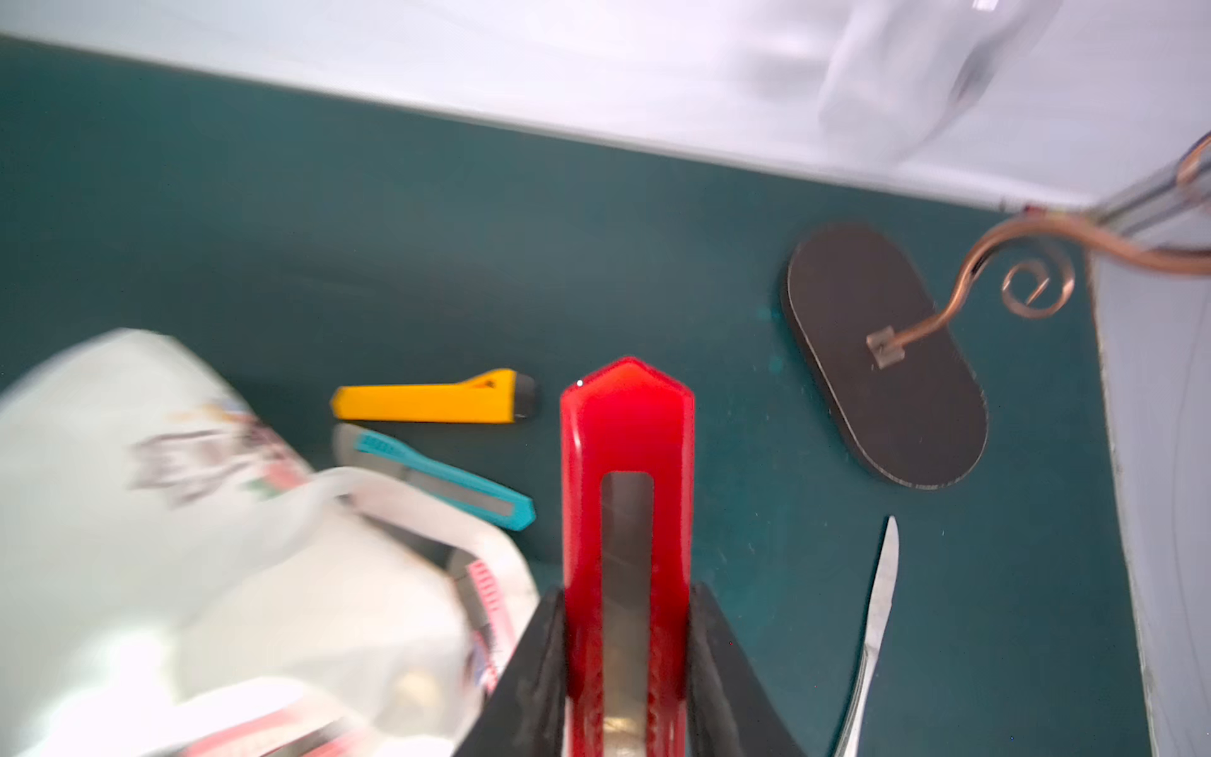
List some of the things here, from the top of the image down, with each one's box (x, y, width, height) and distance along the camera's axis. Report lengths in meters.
copper metal stand: [782, 134, 429, 354]; 0.353 m
yellow box cutter: [331, 369, 206, 54]; 0.315 m
silver butter knife: [833, 517, 66, 240]; 0.331 m

